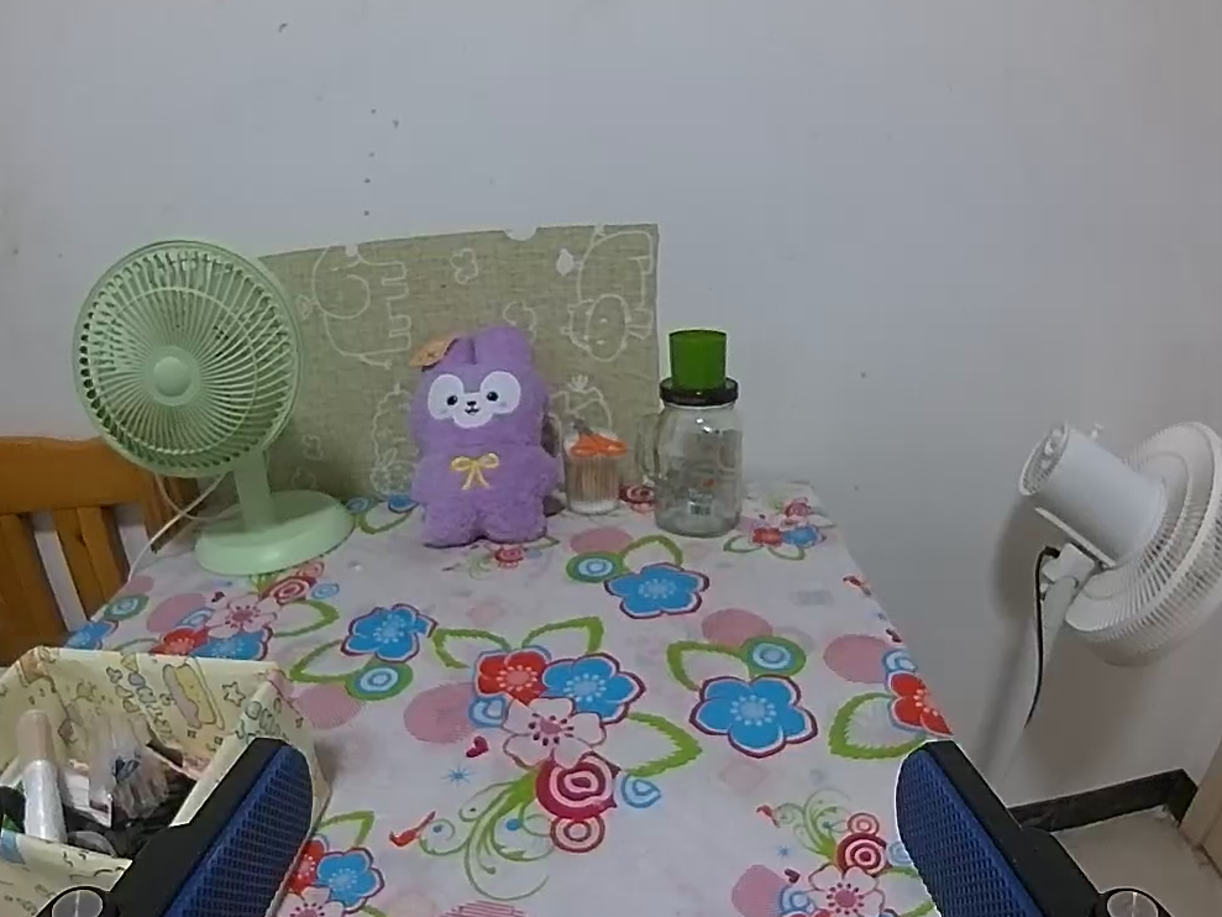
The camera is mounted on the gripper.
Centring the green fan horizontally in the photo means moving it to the right.
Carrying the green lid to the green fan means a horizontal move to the left in the frame.
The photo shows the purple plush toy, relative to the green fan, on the right.
